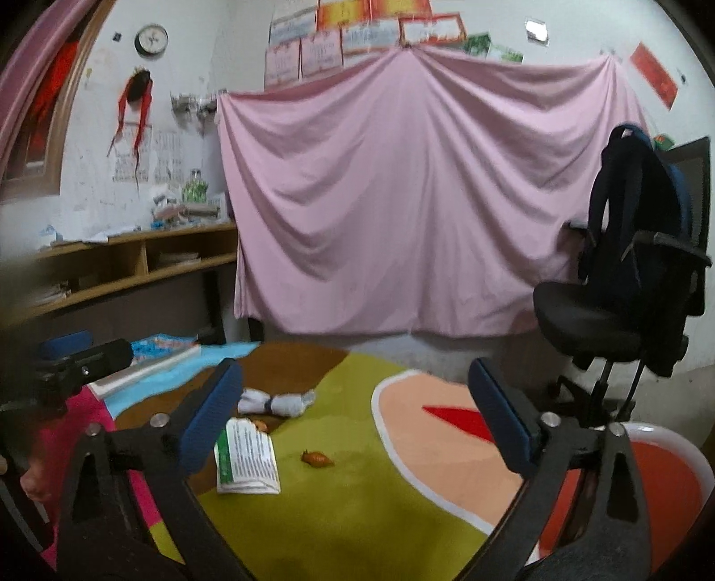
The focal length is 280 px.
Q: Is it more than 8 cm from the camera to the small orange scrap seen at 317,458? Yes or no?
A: yes
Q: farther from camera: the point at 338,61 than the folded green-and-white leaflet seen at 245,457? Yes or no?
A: yes
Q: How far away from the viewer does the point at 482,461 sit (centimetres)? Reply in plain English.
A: Its depth is about 16.2 cm.
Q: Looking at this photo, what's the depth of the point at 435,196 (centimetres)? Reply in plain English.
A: Close to 91.2 cm.
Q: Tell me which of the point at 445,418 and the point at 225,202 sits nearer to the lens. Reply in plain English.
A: Pretty sure it's the point at 445,418.
